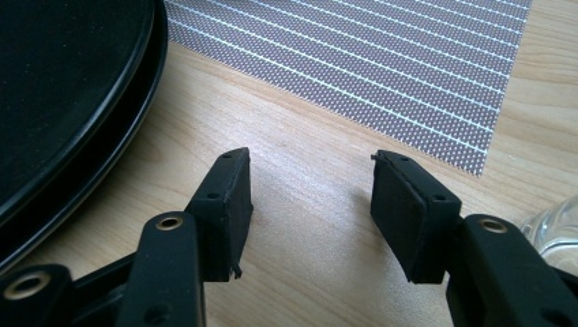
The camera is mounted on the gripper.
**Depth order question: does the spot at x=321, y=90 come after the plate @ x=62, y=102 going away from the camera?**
Yep.

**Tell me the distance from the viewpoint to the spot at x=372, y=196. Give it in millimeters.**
106 millimeters.

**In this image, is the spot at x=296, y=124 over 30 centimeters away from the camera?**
Nope.

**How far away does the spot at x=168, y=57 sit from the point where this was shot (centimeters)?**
14.9 centimeters.

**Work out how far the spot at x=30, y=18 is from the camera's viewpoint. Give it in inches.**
5.2 inches.

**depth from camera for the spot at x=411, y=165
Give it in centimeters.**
8.1 centimeters.

